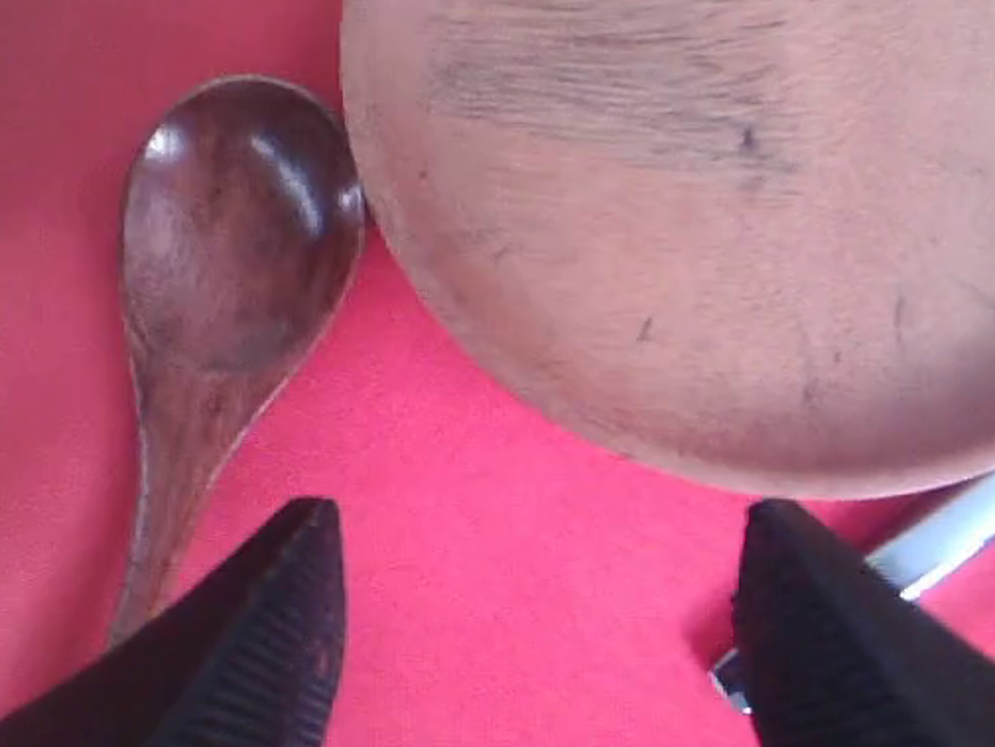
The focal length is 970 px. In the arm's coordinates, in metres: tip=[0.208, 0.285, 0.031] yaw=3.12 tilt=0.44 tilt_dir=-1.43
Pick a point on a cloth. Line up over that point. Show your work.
Cloth: pixel (481, 535)
Spot straight below the gripper: (562, 518)
Gap right in the picture ≈ -0.014 m
Gap up in the picture ≈ -0.003 m
Picture right, in the arm's axes = (cos(yaw), sin(yaw)) = (cos(3.12), sin(3.12)) = (-1.000, 0.022)
Picture up, in the arm's axes = (-sin(yaw), cos(yaw)) = (-0.022, -1.000)
Move = gap right · picture right + gap up · picture up = -0.014 · (-1.000, 0.022) + (-0.003) · (-0.022, -1.000) = (0.014, 0.003) m
Goal = tip + move = (0.208, 0.285) + (0.014, 0.003) = (0.222, 0.288) m
Length of the move = √(0.014² + 0.003²) = 0.014 m
Lined up before moving (within 0.02 m)? 0.014 < 0.02, so yes
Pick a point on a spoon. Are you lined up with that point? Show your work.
Spoon: pixel (225, 278)
Spot straight below the gripper: (562, 518)
Gap right in the picture ≈ -0.058 m
Gap up in the picture ≈ 0.039 m
Picture right, in the arm's axes = (cos(yaw), sin(yaw)) = (cos(3.12), sin(3.12)) = (-1.000, 0.022)
Picture up, in the arm's axes = (-sin(yaw), cos(yaw)) = (-0.022, -1.000)
Move = gap right · picture right + gap up · picture up = -0.058 · (-1.000, 0.022) + 0.039 · (-0.022, -1.000) = (0.057, -0.040) m
Goal = tip + move = (0.208, 0.285) + (0.057, -0.040) = (0.265, 0.245) m
Length of the move = √(0.057² + (-0.040)²) = 0.070 m
Lined up (within 0.02 m)? 0.070 ≥ 0.02, so no
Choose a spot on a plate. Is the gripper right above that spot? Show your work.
Plate: pixel (759, 160)
Spot straight below the gripper: (562, 518)
Gap right in the picture ≈ 0.033 m
Gap up in the picture ≈ 0.062 m
Picture right, in the arm's axes = (cos(yaw), sin(yaw)) = (cos(3.12), sin(3.12)) = (-1.000, 0.022)
Picture up, in the arm's axes = (-sin(yaw), cos(yaw)) = (-0.022, -1.000)
Move = gap right · picture right + gap up · picture up = 0.033 · (-1.000, 0.022) + 0.062 · (-0.022, -1.000) = (-0.034, -0.061) m
Goal = tip + move = (0.208, 0.285) + (-0.034, -0.061) = (0.174, 0.224) m
Length of the move = √((-0.034)² + (-0.061)²) = 0.070 m
Lined up (within 0.02 m)? 0.070 ≥ 0.02, so no
